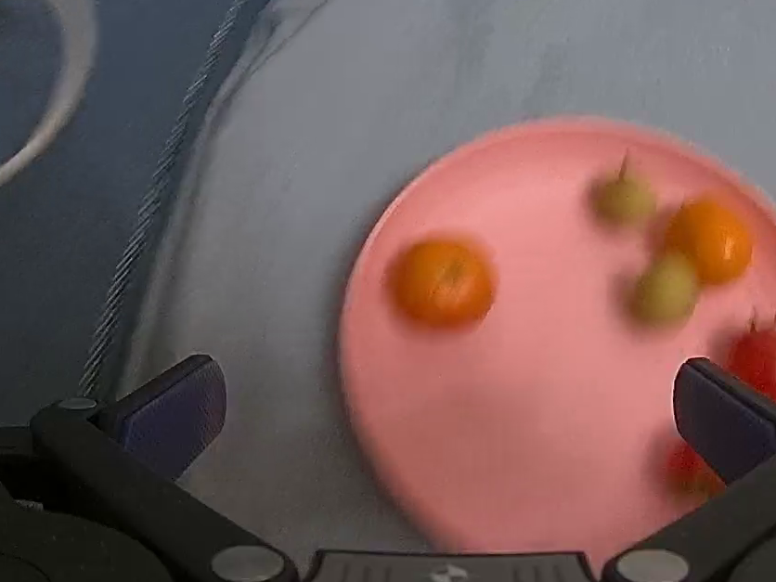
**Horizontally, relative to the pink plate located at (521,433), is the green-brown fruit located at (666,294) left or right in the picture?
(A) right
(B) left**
(A) right

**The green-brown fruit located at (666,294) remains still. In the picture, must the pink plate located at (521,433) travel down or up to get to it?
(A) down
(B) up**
(B) up

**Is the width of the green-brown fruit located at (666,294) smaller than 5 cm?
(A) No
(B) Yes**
(B) Yes

